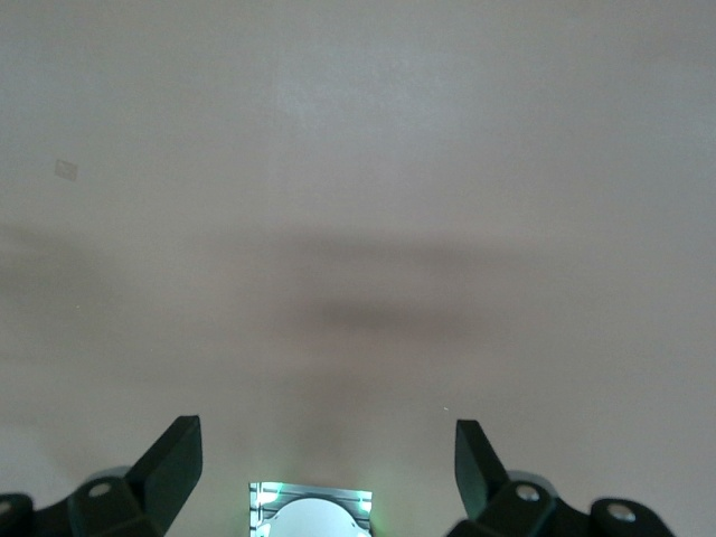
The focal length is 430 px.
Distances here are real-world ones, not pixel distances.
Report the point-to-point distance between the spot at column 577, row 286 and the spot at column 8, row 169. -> My estimate is 78.8 cm.
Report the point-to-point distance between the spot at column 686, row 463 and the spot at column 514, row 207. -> My estimate is 48.9 cm.
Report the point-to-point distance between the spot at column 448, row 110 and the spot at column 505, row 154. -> My estimate is 9.2 cm.
